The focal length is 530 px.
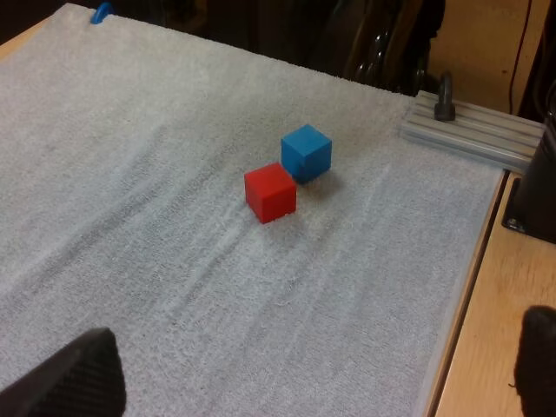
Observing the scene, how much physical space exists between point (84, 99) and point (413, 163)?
1.330 ft

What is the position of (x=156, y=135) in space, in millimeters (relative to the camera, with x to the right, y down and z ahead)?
(-152, -94, 611)

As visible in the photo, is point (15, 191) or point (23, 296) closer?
point (23, 296)

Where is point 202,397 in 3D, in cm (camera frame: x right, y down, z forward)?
(-6.5, 13.5, 39.9)

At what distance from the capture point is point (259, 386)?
1.330ft

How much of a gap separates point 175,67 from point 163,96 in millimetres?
68

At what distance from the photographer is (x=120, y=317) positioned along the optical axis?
1.464 ft

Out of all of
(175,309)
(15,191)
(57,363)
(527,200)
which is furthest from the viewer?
(15,191)

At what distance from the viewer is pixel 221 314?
44.9 cm

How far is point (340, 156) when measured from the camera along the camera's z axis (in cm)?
59.1

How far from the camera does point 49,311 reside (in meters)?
0.449

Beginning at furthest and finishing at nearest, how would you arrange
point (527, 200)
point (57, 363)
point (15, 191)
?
1. point (15, 191)
2. point (527, 200)
3. point (57, 363)

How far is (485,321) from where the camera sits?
0.445 metres

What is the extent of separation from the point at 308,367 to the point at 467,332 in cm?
13.5

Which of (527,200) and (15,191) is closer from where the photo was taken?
(527,200)

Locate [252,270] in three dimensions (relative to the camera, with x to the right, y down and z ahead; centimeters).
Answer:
(-3.3, 4.8, 48.1)

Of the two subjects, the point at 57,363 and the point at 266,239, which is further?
the point at 266,239

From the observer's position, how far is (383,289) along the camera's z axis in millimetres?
467

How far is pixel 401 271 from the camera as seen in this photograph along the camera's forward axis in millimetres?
481

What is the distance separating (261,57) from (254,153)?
201 millimetres

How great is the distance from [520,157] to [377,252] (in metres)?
0.203

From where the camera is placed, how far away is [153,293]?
18.23 inches

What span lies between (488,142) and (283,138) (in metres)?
0.227
